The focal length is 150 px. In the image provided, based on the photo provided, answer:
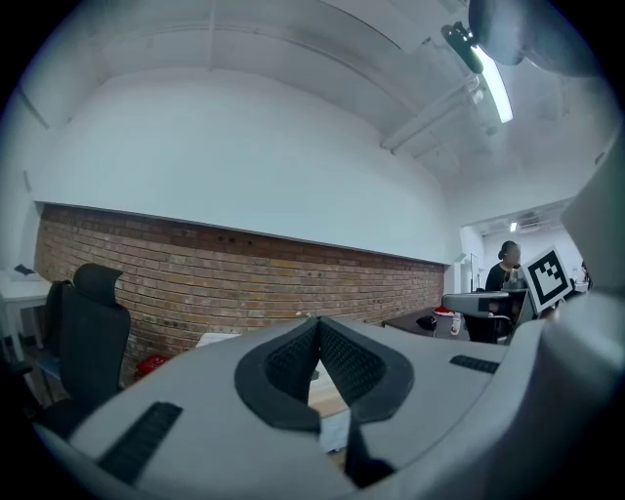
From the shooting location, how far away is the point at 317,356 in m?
0.100

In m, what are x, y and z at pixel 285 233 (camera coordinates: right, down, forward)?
(-0.179, -0.086, 0.916)

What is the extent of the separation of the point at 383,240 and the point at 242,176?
1.259 m

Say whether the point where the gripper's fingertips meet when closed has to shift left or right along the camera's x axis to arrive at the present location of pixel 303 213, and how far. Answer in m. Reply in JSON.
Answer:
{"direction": "left", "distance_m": 0.082}

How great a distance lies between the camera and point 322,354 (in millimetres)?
98

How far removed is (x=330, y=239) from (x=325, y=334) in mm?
970

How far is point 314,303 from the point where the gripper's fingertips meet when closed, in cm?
104.3

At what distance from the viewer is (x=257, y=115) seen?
91.5cm

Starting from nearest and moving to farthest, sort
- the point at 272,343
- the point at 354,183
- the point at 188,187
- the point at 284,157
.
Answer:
the point at 272,343, the point at 188,187, the point at 284,157, the point at 354,183

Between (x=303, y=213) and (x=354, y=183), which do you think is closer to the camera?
(x=303, y=213)

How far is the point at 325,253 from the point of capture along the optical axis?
117.9cm

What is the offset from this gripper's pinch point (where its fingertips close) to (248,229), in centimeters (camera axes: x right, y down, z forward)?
(-39.3, -15.6, 71.2)

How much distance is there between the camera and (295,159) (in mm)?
1013

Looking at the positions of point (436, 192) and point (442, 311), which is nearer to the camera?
point (442, 311)

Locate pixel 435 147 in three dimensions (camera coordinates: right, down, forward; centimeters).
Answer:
(195.4, -161.2, 171.2)

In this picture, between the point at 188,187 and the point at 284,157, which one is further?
the point at 284,157

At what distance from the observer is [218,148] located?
775 millimetres

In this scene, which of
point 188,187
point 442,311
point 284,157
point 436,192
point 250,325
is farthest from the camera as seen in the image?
point 436,192

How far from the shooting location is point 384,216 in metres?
1.360

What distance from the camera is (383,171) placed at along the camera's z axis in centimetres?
148.0

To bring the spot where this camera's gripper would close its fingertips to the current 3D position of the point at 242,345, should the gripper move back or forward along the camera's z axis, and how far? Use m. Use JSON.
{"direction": "back", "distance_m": 0.043}

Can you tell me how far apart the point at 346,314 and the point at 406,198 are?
154.2 centimetres

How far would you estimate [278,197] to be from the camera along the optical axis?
0.925m

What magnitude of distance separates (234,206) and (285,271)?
0.544 m

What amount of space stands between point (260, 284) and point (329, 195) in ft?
2.700

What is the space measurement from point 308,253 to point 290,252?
13.8 centimetres

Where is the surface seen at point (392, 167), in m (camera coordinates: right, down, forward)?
(0.971, -0.998, 1.584)
